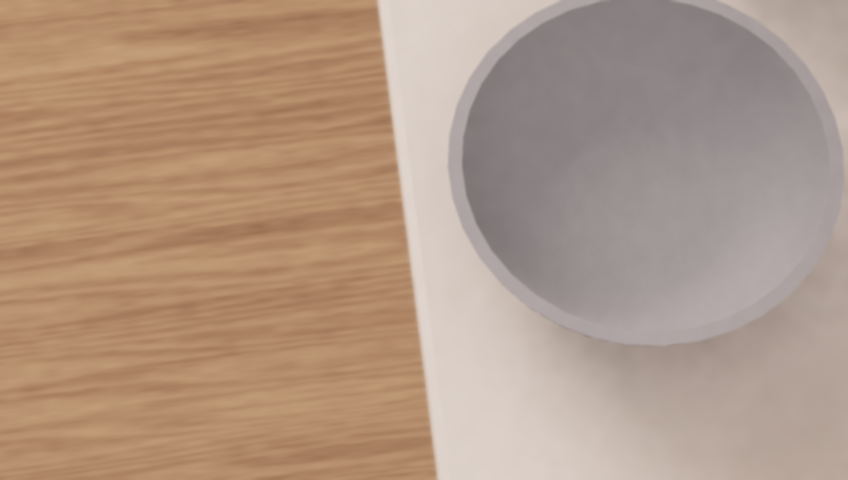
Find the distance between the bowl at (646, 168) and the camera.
~41.2cm
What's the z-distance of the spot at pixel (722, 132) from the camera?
~41.3cm
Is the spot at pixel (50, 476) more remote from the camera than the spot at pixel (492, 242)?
yes
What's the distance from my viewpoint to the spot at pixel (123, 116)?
~110.8cm
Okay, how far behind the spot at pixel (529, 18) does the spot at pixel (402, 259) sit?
~66.8cm
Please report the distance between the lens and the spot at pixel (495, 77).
~40.0cm
